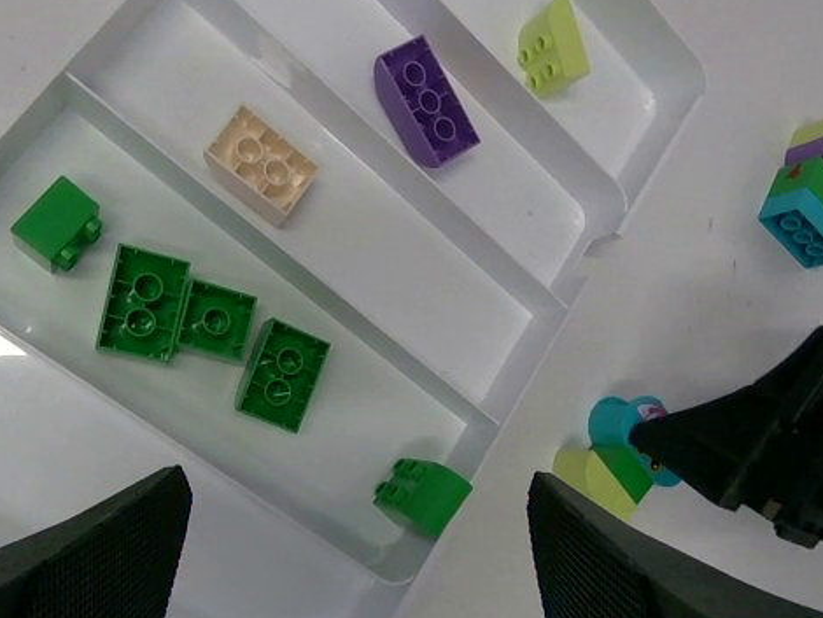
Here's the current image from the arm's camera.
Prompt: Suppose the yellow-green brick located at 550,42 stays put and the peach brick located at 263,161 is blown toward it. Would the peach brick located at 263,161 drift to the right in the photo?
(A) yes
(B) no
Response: A

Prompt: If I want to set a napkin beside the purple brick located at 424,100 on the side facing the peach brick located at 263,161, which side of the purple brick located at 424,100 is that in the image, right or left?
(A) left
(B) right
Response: A

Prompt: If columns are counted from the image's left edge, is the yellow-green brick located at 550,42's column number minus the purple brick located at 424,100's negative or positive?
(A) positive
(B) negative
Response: A

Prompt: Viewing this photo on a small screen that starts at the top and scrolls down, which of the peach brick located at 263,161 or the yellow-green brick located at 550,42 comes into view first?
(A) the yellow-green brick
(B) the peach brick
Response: A

